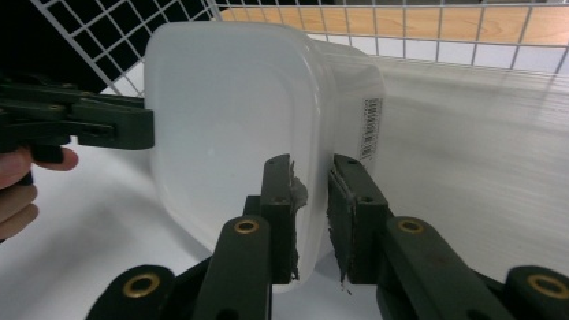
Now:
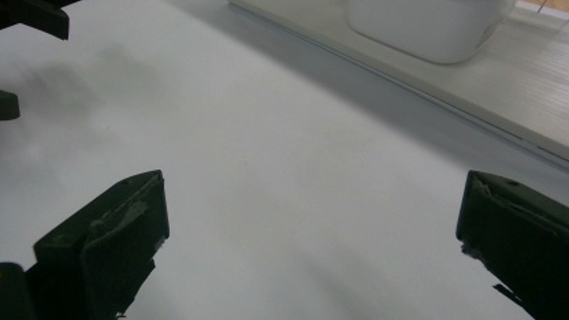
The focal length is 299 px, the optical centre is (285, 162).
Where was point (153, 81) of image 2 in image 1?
[64, 259]
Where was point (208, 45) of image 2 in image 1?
[123, 193]
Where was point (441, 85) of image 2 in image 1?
hidden
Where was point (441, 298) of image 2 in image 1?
out of view
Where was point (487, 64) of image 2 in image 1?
[418, 164]
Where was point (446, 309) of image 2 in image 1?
out of view
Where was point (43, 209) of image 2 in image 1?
out of view
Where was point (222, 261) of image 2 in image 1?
out of view
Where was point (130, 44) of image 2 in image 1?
[49, 209]
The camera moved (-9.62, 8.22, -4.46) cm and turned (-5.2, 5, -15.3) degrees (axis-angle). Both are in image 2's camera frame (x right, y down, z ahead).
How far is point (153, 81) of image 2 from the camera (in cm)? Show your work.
In image 1: (64, 259)
Lens distortion: small
Corrected for the turn = (64, 259) rotated by (5.2, -5, 15.3) degrees = (9, 168)
Disparity in x = 9 - 153 = -144 px
Pixels from centre = 9 - 285 = -276 px
Depth = (focal length * move right - pixels from centre * move ahead) / disparity = (299 * (-9.62) - (-276) * (-4.46)) / (-144) = (-2876.38 - 1230.96) / (-144) = -4107.34 / (-144) = 28.5 cm
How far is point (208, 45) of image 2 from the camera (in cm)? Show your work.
In image 1: (123, 193)
Lens distortion: small
Corrected for the turn = (123, 193) rotated by (5.2, -5, 15.3) degrees = (89, 117)
Disparity in x = 89 - 208 = -119 px
Pixels from centre = 89 - 285 = -196 px
Depth = (focal length * move right - pixels from centre * move ahead) / disparity = (299 * (-9.62) - (-196) * (-4.46)) / (-119) = (-2876.38 - 874.16) / (-119) = -3750.54 / (-119) = 31.5 cm
